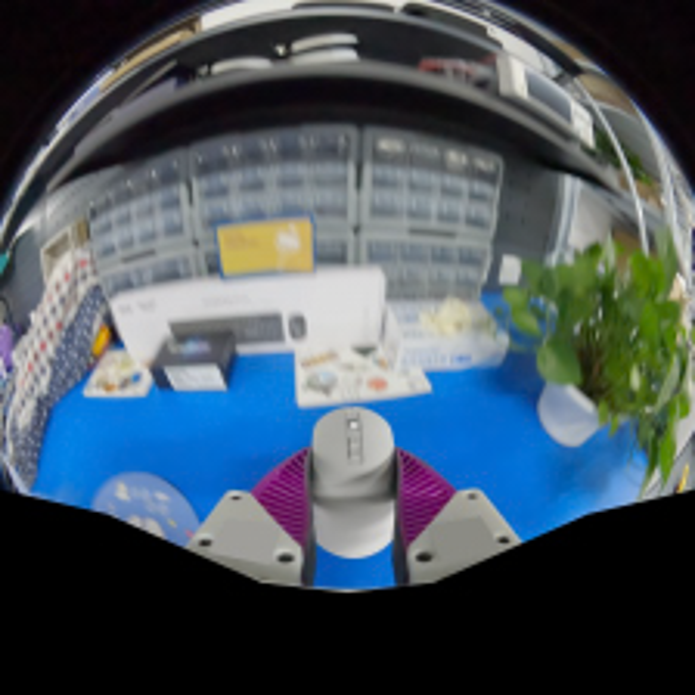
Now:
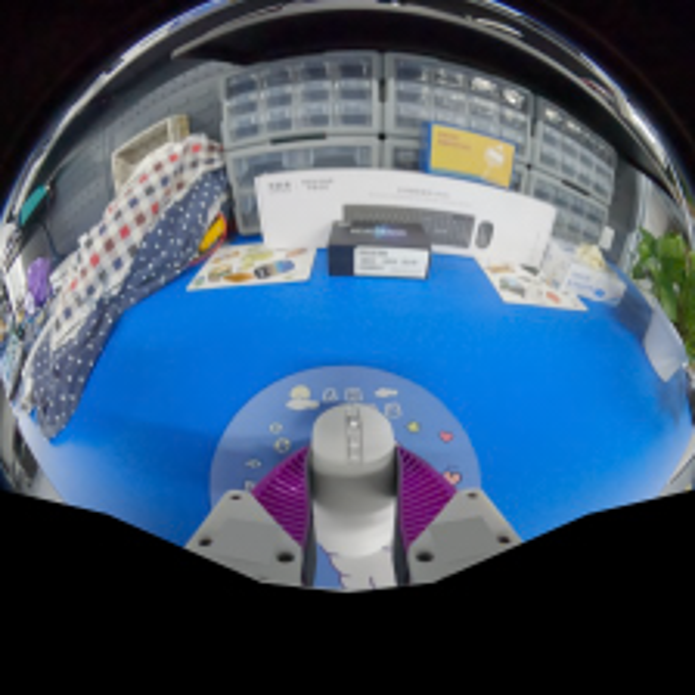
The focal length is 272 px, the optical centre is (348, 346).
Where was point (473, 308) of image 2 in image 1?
[256, 418]
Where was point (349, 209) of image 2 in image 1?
[172, 324]
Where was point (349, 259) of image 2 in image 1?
[164, 377]
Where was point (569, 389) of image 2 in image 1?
hidden
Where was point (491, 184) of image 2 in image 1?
[292, 272]
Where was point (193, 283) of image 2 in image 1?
[87, 390]
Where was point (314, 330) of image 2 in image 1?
[136, 442]
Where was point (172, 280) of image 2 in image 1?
[77, 384]
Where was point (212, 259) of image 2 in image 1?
[100, 364]
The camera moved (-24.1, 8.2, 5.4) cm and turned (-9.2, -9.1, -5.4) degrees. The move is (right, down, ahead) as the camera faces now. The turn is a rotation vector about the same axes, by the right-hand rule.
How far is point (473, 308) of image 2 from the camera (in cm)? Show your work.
Match in image 1: (256, 418)
Lens distortion: too large to triangulate
Depth by eye: about 33.1 cm
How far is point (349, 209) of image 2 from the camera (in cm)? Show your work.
Match in image 1: (172, 324)
Lens distortion: too large to triangulate
Depth by eye: about 39.2 cm
